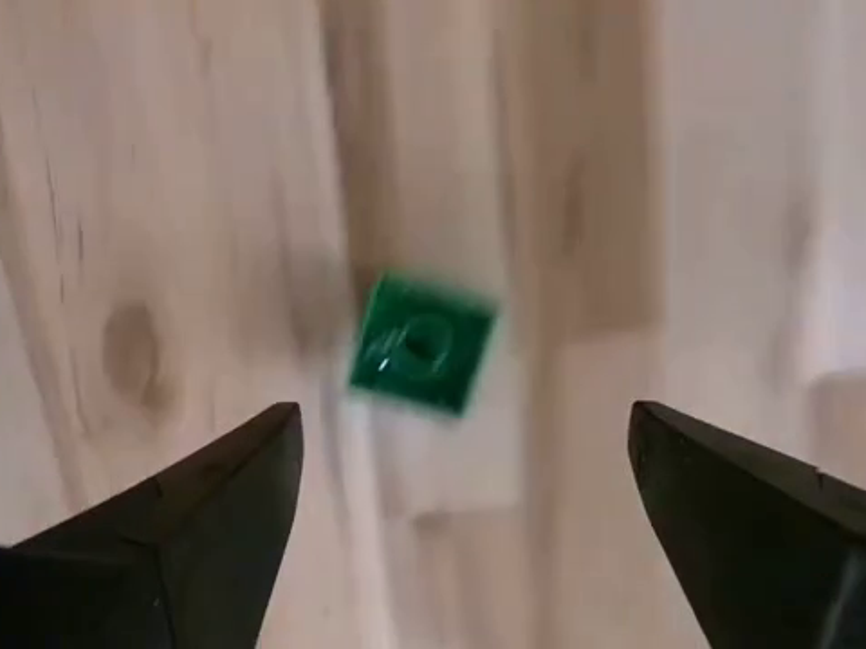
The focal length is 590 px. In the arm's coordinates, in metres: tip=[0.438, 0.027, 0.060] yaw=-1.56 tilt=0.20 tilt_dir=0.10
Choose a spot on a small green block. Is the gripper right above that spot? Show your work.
Small green block: at (421, 341)
Spot straight below the gripper: (461, 373)
Error right in the picture: about -0.010 m
Error up in the picture: about 0.008 m
Picture right, in the arm's axes = (cos(yaw), sin(yaw)) = (cos(-1.56), sin(-1.56)) = (0.011, -1.000)
Picture up, in the arm's axes = (-sin(yaw), cos(yaw)) = (1.000, 0.011)
Move = error right * picture right + error up * picture up = -0.010 * (0.011, -1.000) + 0.008 * (1.000, 0.011) = (0.008, 0.010) m
New position = tip + move = (0.438, 0.027) + (0.008, 0.010) = (0.446, 0.037) m
Distance to move = sqrt(0.008^2 + 0.010^2) = 0.013 m
Lined up (within 0.02 m)? 0.013 < 0.02, so yes
